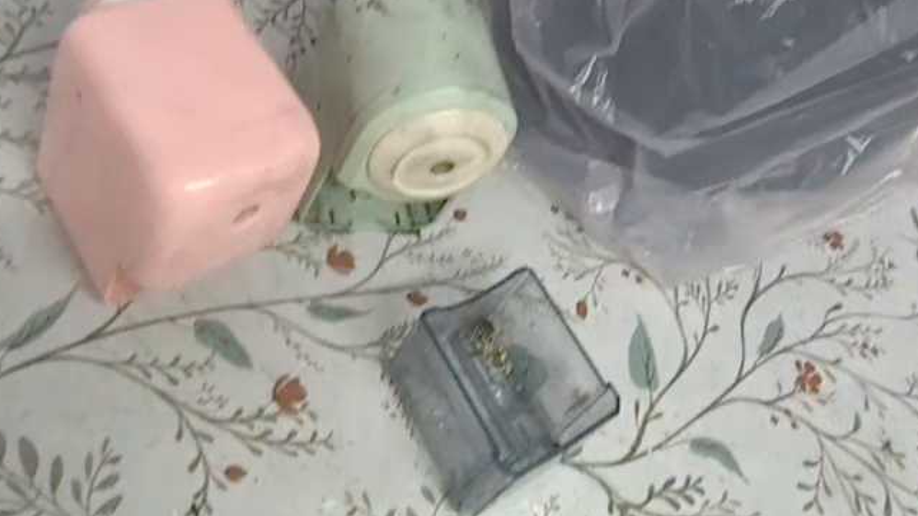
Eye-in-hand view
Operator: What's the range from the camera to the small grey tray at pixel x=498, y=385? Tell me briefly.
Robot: About 13.0 in.
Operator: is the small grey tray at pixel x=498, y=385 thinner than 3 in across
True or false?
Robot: true
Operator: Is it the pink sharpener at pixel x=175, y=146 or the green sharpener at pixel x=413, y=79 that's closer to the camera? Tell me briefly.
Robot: I'd say the pink sharpener.
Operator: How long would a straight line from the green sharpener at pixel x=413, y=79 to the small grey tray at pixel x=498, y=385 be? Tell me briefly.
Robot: Around 4.2 in.
